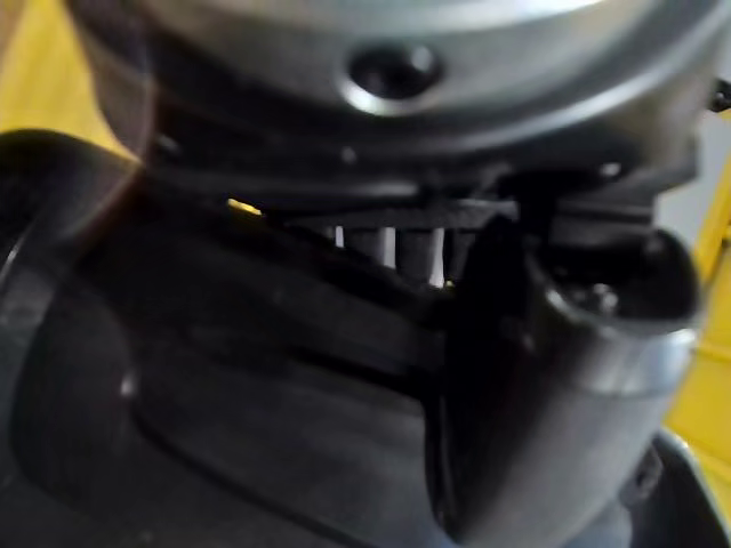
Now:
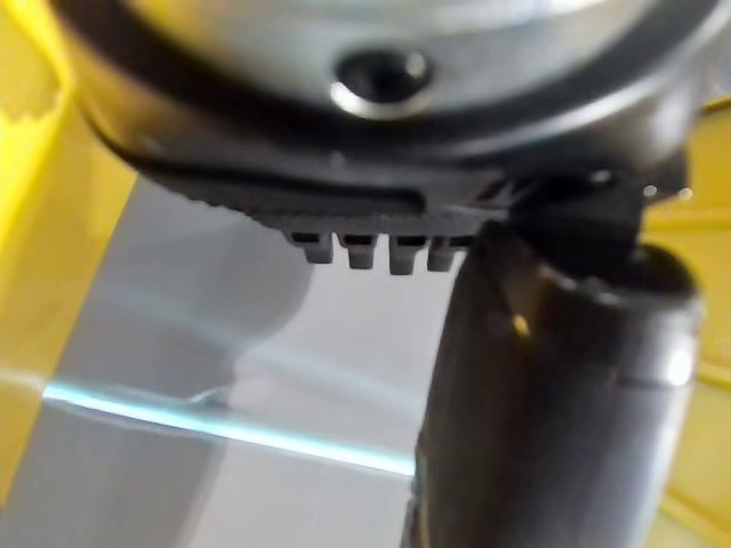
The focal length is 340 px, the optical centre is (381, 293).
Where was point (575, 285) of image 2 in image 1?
on the gripper
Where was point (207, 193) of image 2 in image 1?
on the gripper
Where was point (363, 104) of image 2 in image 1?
moved
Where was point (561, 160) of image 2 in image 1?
on the gripper
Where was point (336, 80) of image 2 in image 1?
moved
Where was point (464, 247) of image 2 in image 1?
on the gripper
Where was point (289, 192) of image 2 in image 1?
on the gripper
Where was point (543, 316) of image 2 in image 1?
on the gripper
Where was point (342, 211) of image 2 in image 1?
on the gripper
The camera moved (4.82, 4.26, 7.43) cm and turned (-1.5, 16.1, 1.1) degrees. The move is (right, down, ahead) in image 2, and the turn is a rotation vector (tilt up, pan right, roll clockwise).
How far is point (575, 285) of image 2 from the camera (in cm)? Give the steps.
Same point in image 1: it moves with the camera, so can't triangulate
Depth: about 4.5 cm
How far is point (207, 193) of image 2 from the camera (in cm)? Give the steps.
Same point in image 1: it moves with the camera, so can't triangulate
Depth: about 6.3 cm
